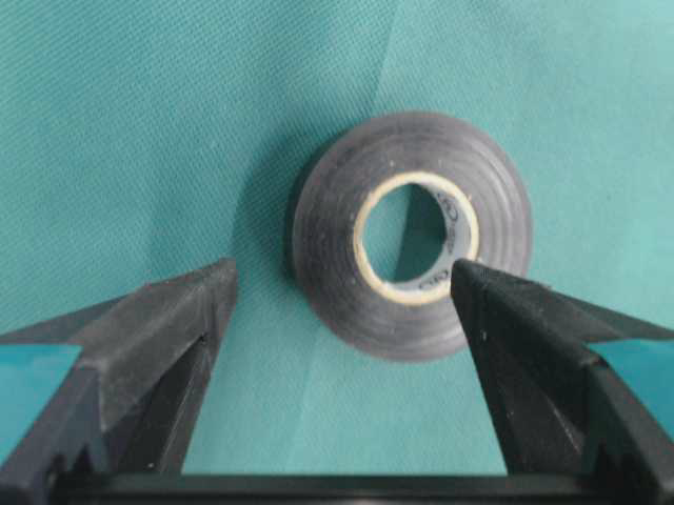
Question: Need the camera-distance difference: the point at (536, 381) minus the point at (628, 423).
Answer: Roughly 3.0 cm.

Question: How far is it from the point at (47, 139) over to the point at (610, 211)?
Answer: Roughly 17.5 cm.

Question: Can you estimate how far the point at (536, 381) is from the point at (628, 423)?
Answer: Roughly 3.0 cm.

Question: Let me know whether the point at (47, 139) is farther from the camera than 43 cm. Answer yes or no.
Answer: No.

Question: Compute the norm of the vector from the point at (536, 430) to the point at (173, 244).
Answer: Roughly 11.2 cm.

